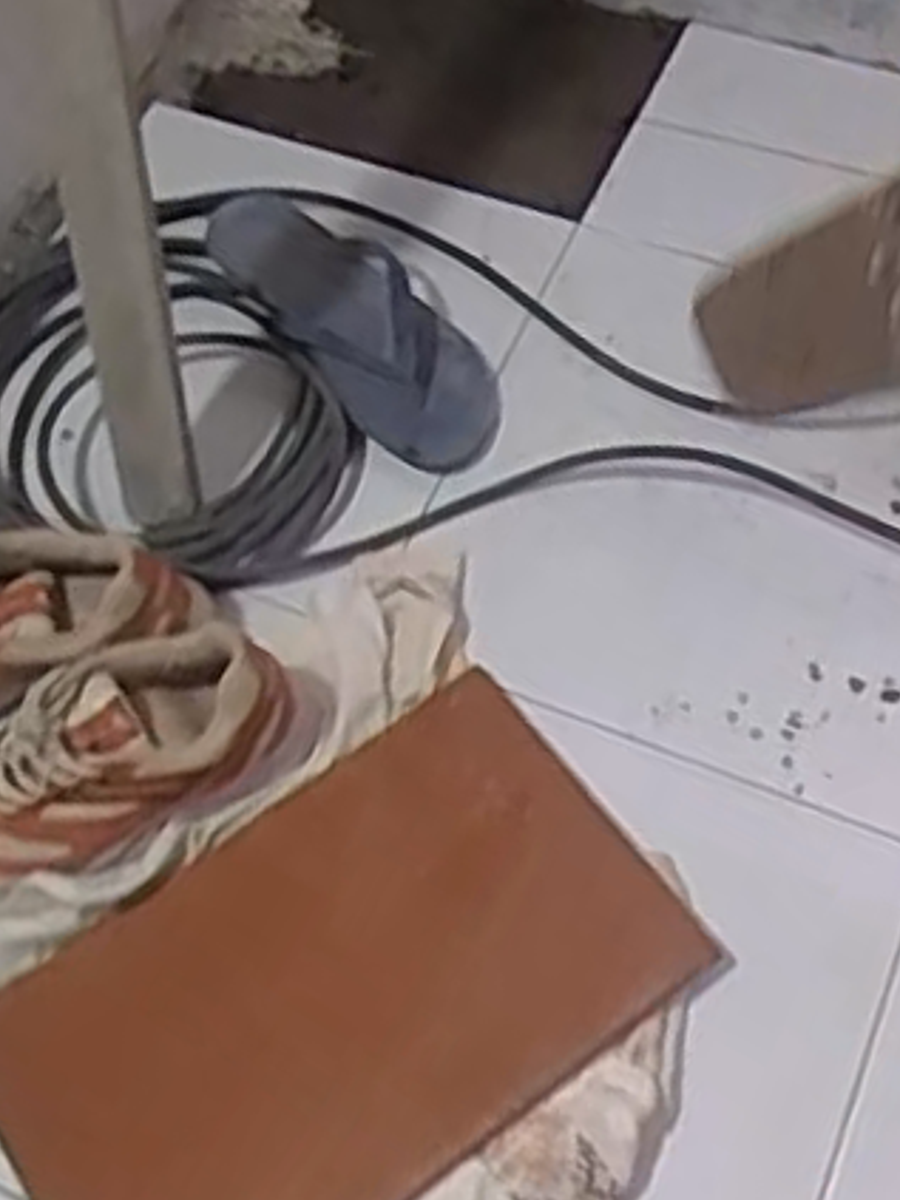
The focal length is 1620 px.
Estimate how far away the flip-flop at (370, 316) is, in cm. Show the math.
Edges: (241, 195), (482, 457)
True size ≈ 27.2 cm
Size in the image = √((482 − 241)² + (457 − 195)²) = 356 px
Distance from the camera = focal length × true size ÷ size in the image = 1620 × 27.2 ÷ 356 = 123.8 cm
